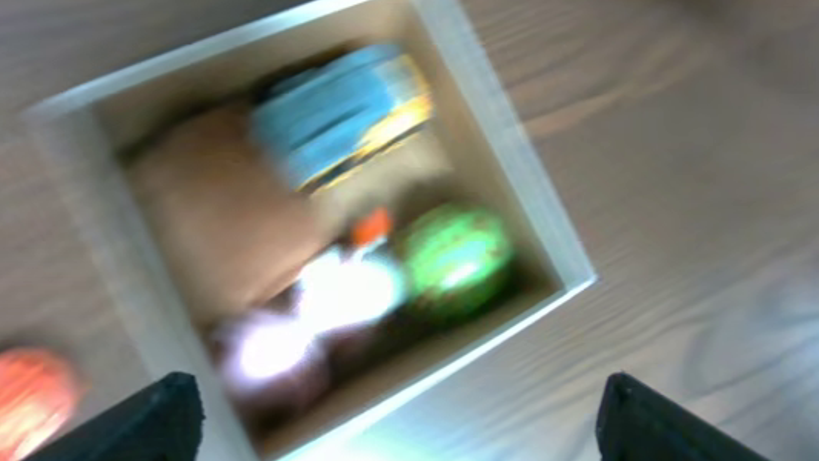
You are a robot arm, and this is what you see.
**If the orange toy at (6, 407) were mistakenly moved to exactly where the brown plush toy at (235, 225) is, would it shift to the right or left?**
right

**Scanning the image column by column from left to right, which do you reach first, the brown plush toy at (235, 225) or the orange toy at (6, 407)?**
the orange toy

